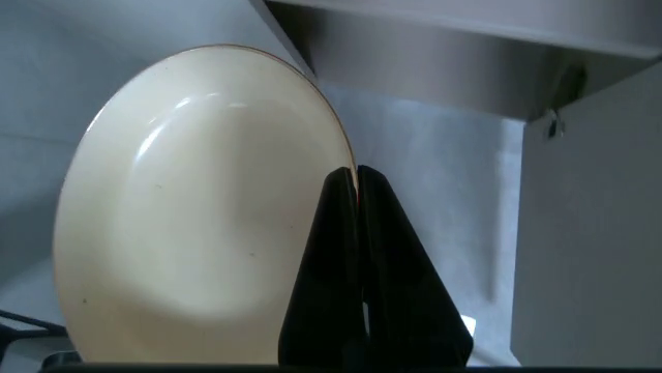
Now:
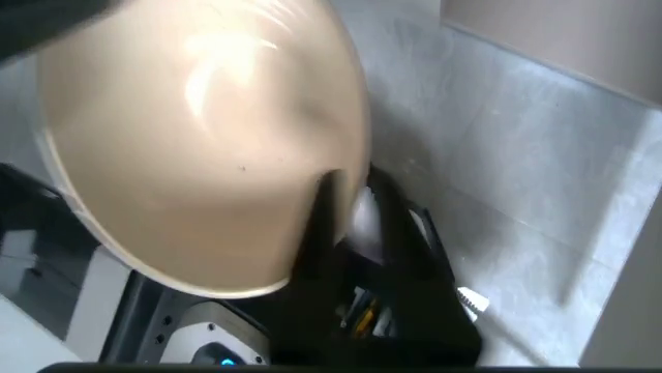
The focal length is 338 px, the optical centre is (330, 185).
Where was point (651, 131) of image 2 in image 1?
[510, 134]
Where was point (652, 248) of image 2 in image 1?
[522, 229]
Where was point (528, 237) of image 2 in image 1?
[445, 246]
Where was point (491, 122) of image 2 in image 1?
[388, 154]
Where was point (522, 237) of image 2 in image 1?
[441, 247]
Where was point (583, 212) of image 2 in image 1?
[483, 213]
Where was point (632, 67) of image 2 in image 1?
[467, 91]
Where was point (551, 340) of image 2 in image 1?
[491, 335]
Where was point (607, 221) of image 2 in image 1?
[503, 215]
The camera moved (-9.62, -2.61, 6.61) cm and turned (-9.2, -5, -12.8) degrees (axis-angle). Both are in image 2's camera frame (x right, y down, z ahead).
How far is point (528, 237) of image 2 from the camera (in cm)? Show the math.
In image 1: (445, 246)
Lens distortion: small
Corrected for the turn = (445, 246) rotated by (9.2, 5, 12.8) degrees = (465, 220)
Disparity in x = 465 - 528 = -63 px
Pixels from centre = 465 - 330 = 135 px
Depth = (focal length · move right - pixels from centre · move ahead) / disparity = (338 · (-9.62) - 135 · 6.61) / (-63) = (-3251.56 - 892.35) / (-63) = -4143.91 / (-63) = 65.8 cm
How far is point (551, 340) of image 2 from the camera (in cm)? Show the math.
In image 1: (491, 335)
Lens distortion: small
Corrected for the turn = (491, 335) rotated by (9.2, 5, 12.8) degrees = (486, 312)
Disparity in x = 486 - 551 = -65 px
Pixels from centre = 486 - 330 = 156 px
Depth = (focal length · move right - pixels from centre · move ahead) / disparity = (338 · (-9.62) - 156 · 6.61) / (-65) = (-3251.56 - 1031.16) / (-65) = -4282.72 / (-65) = 65.9 cm
